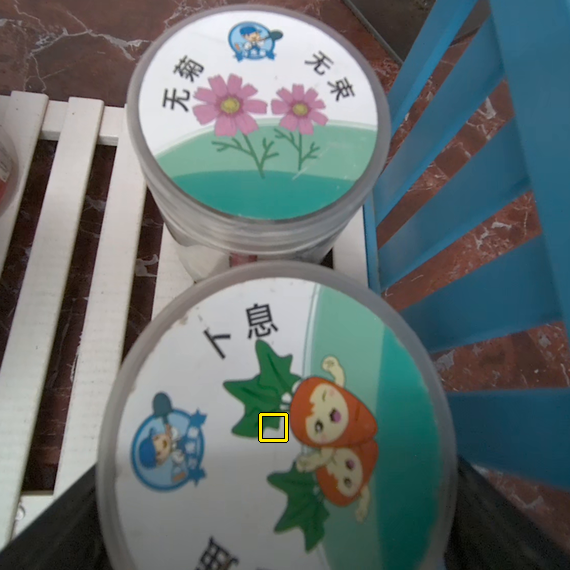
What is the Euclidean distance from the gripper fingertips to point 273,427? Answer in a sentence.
It measures 2.2 cm.
